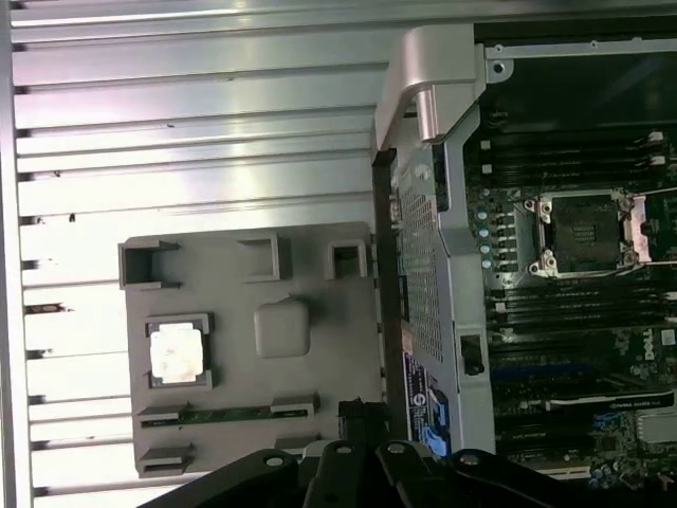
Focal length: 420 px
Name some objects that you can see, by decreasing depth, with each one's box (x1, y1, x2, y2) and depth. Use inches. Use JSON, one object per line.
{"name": "open computer tower", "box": [372, 17, 677, 490], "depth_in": 14.3}
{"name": "silver CPU chip", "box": [150, 323, 204, 384], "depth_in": 13.7}

